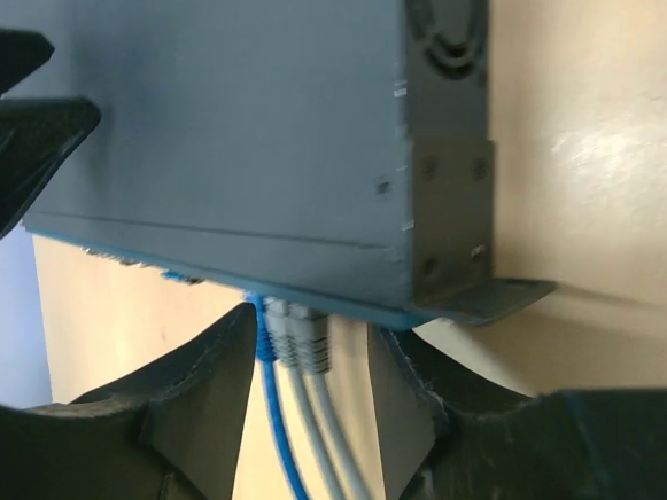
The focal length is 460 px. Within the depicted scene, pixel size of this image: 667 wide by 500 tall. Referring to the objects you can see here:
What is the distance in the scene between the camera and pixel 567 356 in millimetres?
122

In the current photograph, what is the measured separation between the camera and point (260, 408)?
0.796ft

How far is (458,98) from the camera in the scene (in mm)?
115

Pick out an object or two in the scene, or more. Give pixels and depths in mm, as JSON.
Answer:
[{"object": "plugs", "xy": [300, 340], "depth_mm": 162}]

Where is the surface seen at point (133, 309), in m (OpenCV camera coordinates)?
(-0.163, 0.048, 0.366)

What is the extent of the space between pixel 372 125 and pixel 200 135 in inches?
3.33

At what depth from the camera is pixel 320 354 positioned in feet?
0.534

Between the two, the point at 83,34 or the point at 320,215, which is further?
the point at 83,34

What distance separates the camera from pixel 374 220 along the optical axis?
0.366ft

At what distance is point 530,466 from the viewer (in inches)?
1.36

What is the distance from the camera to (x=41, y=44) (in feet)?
0.813

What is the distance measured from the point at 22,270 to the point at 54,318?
10.0 centimetres

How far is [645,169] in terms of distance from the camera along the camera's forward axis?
4.06 inches

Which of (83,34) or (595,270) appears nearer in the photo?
(595,270)

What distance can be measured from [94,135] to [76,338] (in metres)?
0.392

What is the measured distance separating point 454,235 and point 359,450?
4.46 inches

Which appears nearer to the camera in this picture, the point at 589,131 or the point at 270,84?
the point at 589,131

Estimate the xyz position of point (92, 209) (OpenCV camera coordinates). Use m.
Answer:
(-0.135, -0.023, 0.251)
